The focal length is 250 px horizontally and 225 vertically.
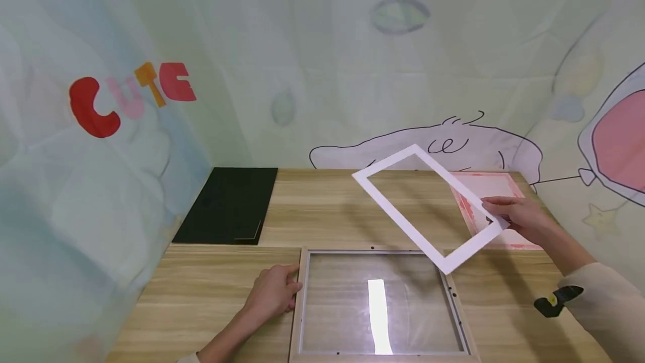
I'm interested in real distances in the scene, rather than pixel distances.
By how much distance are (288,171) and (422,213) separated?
1.377 feet

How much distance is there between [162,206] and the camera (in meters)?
0.562

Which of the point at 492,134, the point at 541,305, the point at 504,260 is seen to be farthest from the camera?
the point at 492,134

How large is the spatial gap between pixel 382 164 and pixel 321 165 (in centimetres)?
23.9

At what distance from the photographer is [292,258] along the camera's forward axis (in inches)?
21.82

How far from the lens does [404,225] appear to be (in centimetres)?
50.3

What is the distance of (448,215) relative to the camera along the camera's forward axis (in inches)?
26.43

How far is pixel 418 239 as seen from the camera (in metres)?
0.485

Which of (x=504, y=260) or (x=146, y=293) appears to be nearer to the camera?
(x=146, y=293)

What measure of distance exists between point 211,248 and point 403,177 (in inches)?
22.89

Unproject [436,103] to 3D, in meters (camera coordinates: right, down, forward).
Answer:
(0.264, -0.220, 0.624)

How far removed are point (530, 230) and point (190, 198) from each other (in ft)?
2.562

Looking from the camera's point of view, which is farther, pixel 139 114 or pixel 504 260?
pixel 504 260

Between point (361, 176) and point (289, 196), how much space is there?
0.235 m

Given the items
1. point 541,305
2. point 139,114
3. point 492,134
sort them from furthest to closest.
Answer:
point 492,134, point 139,114, point 541,305

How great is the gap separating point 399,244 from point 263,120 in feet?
1.611

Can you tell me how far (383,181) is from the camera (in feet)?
2.552

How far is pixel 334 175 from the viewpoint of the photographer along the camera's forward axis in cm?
76.9

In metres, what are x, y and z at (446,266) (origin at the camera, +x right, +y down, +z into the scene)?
(0.209, 0.174, 0.454)

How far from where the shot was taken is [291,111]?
25.18 inches

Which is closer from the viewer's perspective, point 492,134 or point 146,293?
point 146,293

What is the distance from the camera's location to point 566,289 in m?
0.395

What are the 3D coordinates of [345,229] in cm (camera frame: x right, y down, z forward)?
(3.2, 13.1, 61.3)
